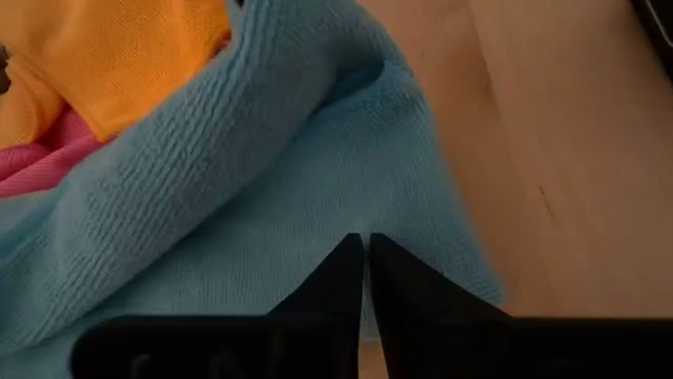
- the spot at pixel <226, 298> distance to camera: 12 centimetres
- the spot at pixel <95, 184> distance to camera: 11 centimetres
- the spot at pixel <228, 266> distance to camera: 12 centimetres
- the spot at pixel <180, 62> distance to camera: 20 centimetres
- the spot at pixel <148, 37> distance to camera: 20 centimetres
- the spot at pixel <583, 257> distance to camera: 11 centimetres
